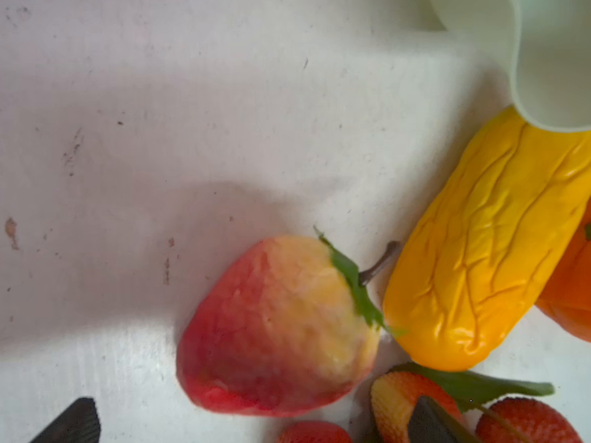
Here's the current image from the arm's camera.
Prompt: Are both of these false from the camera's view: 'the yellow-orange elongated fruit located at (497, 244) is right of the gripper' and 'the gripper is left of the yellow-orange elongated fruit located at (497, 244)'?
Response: no

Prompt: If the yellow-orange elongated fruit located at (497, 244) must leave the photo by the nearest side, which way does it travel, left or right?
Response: right

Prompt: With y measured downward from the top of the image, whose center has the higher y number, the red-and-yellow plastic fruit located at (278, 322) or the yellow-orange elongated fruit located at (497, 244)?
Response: the red-and-yellow plastic fruit

